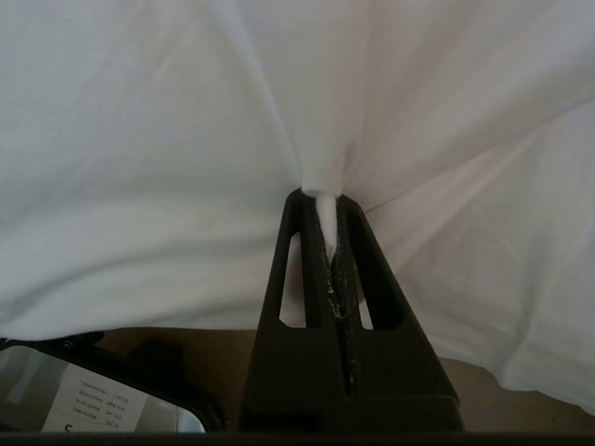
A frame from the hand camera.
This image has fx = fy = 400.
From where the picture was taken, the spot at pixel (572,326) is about 6.9 inches away.
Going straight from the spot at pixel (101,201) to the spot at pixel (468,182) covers 5.6 inches.
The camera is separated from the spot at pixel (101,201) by 6.0 inches.
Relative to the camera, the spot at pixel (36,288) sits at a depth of 6.2 inches.
